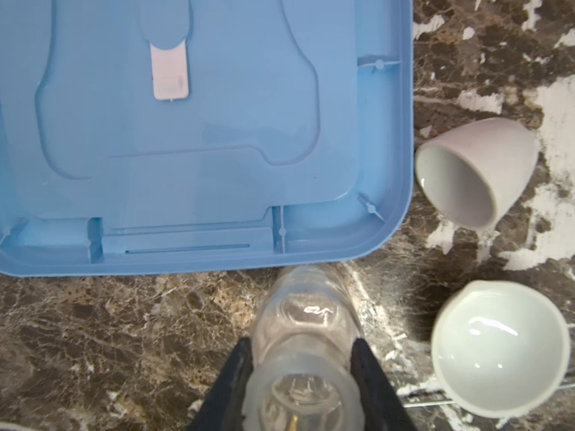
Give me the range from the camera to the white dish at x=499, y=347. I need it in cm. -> Depth: 14.5 centimeters.
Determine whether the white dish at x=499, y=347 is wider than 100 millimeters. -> Nope
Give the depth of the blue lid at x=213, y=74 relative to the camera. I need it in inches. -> 6.0 inches from the camera.
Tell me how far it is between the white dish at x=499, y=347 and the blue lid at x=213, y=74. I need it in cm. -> About 20.1 centimeters, straight-line.
